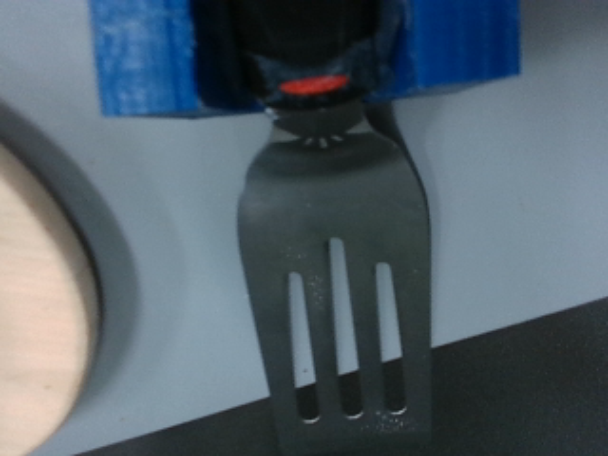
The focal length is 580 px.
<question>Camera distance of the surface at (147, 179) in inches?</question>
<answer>Approx. 4.9 inches.</answer>
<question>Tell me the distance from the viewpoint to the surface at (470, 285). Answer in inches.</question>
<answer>Approx. 5.3 inches.</answer>
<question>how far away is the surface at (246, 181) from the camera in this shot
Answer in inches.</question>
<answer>Approx. 4.7 inches.</answer>
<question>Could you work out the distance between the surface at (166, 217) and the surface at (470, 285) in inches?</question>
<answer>Approx. 2.8 inches.</answer>
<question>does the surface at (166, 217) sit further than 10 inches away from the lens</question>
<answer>Nope.</answer>
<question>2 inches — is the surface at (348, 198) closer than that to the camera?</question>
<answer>Nope.</answer>
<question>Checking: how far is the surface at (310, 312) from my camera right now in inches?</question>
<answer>Approx. 5.4 inches.</answer>
